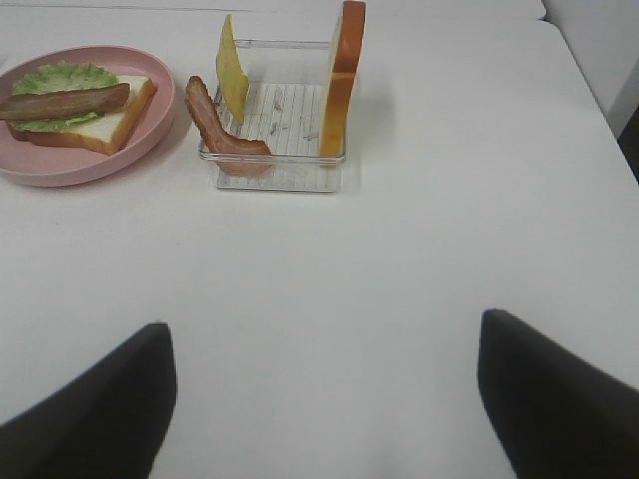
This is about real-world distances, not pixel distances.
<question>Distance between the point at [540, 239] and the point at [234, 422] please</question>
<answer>29.5 cm</answer>
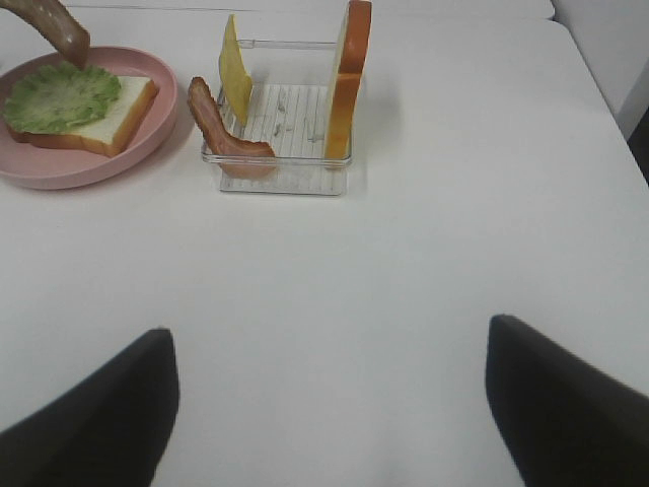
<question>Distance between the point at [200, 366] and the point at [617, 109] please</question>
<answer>50.2 cm</answer>
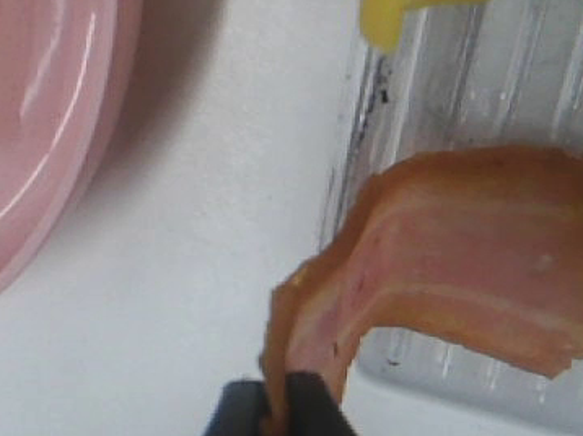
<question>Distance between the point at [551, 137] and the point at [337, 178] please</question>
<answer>4.7 cm</answer>
